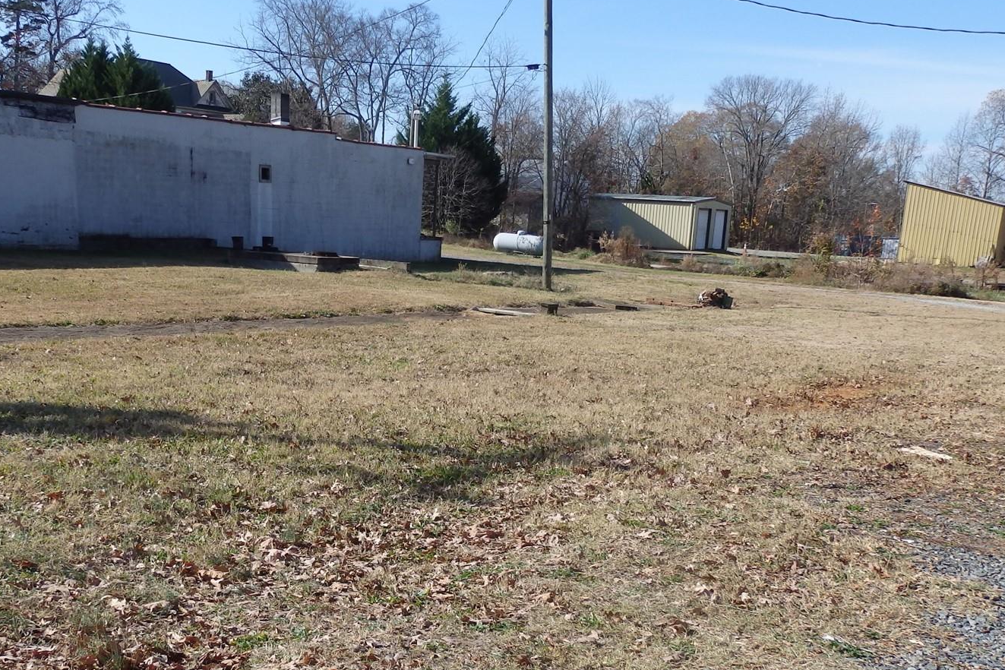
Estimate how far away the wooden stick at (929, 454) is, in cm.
804.6
